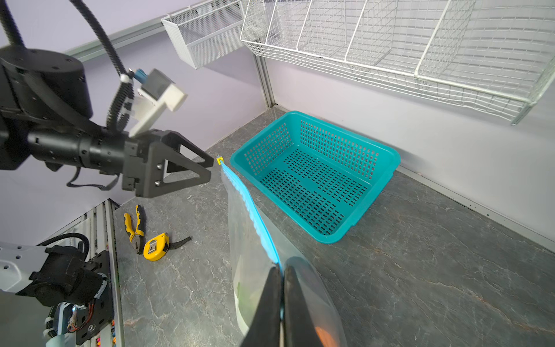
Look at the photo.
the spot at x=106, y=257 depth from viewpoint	528 mm
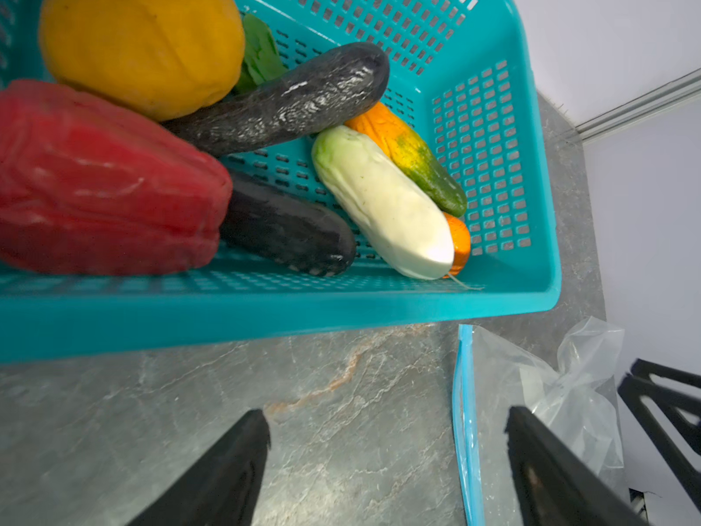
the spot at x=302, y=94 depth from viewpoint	184 mm
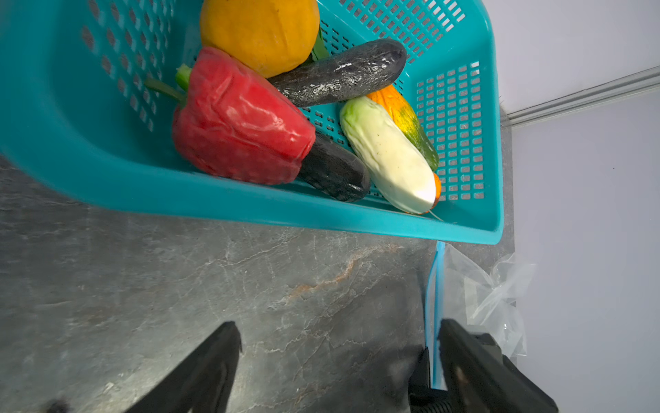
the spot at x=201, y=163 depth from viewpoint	116 mm
